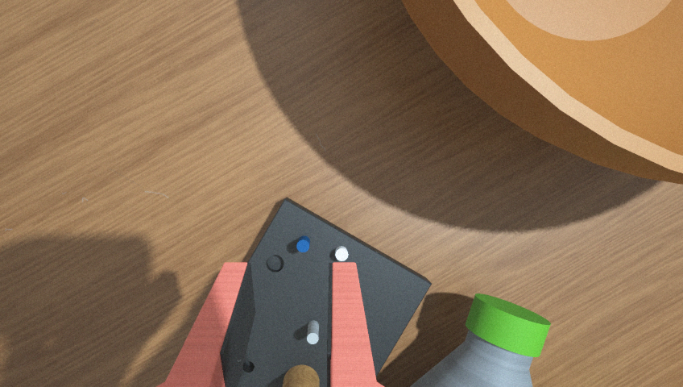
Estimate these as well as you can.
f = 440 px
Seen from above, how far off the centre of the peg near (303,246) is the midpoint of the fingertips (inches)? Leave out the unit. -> 0.2
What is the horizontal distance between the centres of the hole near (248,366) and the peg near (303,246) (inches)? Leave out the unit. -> 2.4
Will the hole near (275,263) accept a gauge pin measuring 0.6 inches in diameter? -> No
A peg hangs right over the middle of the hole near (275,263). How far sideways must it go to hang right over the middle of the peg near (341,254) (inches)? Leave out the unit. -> 1.2
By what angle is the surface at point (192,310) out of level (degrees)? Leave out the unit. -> 0
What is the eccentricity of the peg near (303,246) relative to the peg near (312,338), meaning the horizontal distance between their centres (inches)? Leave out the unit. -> 1.5
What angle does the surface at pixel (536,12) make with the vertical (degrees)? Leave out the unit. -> 90
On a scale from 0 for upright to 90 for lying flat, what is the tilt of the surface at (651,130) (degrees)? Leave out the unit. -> 38
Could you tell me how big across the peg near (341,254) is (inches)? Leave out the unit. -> 0.2
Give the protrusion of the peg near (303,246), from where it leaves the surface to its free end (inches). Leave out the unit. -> 0.5
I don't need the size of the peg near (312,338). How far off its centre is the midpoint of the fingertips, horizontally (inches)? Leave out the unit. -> 1.7
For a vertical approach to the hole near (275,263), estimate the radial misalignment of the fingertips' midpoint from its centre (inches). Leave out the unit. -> 0.8
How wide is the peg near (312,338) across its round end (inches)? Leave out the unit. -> 0.2
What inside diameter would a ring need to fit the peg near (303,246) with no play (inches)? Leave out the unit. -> 0.2
